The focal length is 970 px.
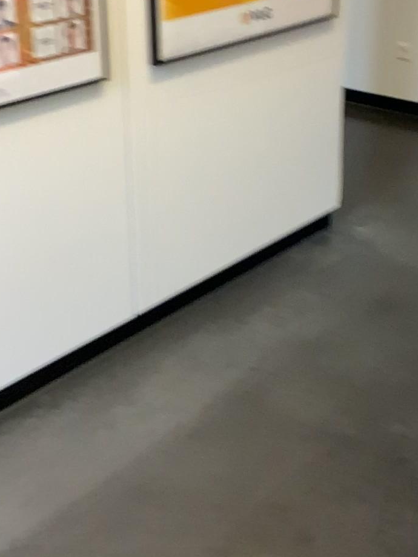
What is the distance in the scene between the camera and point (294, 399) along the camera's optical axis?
2753 mm

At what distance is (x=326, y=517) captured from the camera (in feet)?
7.55

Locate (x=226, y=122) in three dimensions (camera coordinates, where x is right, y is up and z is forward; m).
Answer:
(0.05, 0.50, 3.05)

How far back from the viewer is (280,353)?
9.75 ft

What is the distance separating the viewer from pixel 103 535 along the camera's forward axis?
2.26 m

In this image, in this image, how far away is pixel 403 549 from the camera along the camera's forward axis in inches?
86.5

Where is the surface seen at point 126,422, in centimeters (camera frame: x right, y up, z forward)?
(-22, -38, 266)

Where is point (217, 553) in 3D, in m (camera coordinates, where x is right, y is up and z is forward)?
(0.02, -0.60, 2.20)

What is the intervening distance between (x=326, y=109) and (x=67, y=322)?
4.35ft

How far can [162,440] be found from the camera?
2.59 meters

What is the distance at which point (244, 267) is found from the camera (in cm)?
344

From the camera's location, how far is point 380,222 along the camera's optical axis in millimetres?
3851

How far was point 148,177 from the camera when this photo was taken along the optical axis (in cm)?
285
